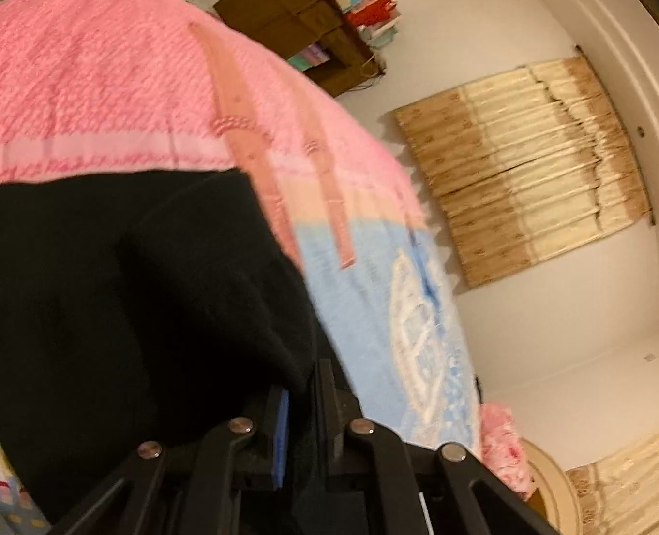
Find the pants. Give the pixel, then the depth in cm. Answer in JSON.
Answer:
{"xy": [119, 301], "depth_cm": 9.6}

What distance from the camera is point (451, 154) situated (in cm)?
195.3

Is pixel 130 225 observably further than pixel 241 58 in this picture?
No

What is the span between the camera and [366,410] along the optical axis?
0.253 m

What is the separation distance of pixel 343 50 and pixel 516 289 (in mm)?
2118

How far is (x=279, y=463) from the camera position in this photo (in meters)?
0.063

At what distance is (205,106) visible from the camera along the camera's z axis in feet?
0.555

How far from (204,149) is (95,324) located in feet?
0.407

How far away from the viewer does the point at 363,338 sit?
11.49 inches

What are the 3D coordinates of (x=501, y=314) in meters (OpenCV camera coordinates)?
(1.382, 0.342, 2.056)

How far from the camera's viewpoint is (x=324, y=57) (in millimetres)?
1624

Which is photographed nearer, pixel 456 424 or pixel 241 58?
pixel 241 58

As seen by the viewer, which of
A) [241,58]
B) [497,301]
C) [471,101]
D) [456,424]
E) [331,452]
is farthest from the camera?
[497,301]

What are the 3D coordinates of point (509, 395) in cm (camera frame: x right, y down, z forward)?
(155.9, 103.7, 200.4)

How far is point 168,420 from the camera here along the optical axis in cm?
9.6

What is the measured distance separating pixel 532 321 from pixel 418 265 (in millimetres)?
1953

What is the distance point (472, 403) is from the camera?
104.1 cm

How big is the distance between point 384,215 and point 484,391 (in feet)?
7.992
